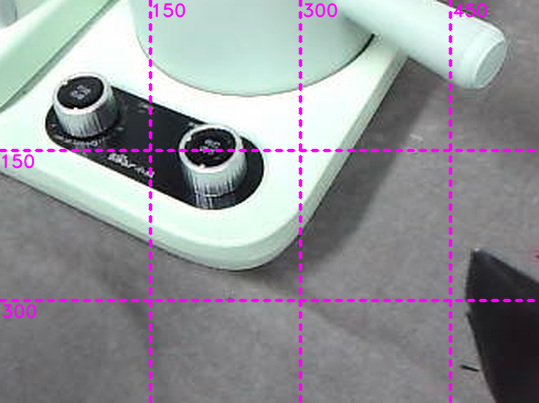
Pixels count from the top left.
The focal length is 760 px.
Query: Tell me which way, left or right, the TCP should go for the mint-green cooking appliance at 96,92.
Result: left
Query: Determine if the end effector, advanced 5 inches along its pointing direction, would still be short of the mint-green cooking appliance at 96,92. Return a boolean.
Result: true
